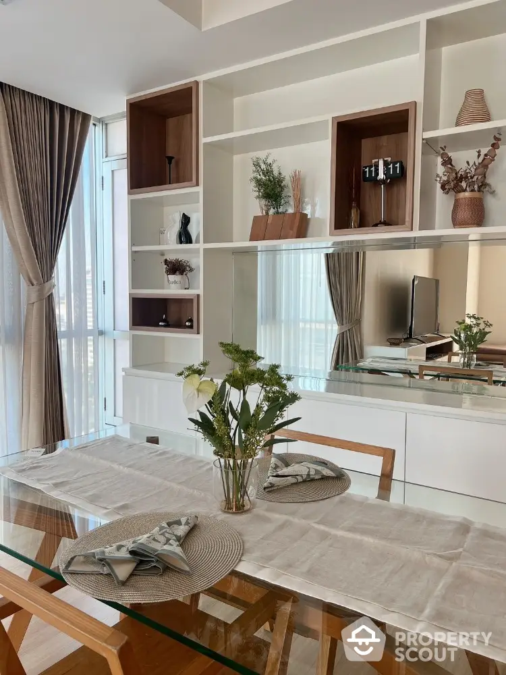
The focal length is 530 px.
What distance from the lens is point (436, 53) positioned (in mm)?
2555

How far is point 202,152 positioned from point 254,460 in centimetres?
223

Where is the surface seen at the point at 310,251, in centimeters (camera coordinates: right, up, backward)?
(33, 50, -308)

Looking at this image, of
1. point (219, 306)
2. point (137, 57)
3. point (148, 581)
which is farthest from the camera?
point (219, 306)

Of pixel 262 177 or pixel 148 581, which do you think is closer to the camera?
pixel 148 581

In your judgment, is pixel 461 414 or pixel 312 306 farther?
pixel 312 306

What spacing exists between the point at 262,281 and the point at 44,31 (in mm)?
1727

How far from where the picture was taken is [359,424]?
8.41 feet

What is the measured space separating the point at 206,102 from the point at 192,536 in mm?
2608

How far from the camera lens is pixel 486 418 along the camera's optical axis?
7.34ft

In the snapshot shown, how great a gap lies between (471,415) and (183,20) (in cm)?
217

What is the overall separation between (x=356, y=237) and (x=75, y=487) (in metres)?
1.76

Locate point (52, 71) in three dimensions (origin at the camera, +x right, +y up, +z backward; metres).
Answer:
(-1.14, 1.50, -3.00)

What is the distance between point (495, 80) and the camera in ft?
8.09

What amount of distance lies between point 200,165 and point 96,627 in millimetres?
2685

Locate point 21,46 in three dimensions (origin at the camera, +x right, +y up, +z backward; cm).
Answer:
(-117, 148, -269)

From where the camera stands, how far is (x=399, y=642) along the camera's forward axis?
0.93 meters

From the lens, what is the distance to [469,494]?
7.48 ft

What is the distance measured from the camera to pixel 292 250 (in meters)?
3.16

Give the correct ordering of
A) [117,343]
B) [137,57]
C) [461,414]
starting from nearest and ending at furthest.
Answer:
[461,414], [137,57], [117,343]

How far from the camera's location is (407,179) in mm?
2467

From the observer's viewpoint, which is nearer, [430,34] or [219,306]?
[430,34]

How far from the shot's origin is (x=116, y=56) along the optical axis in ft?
9.14
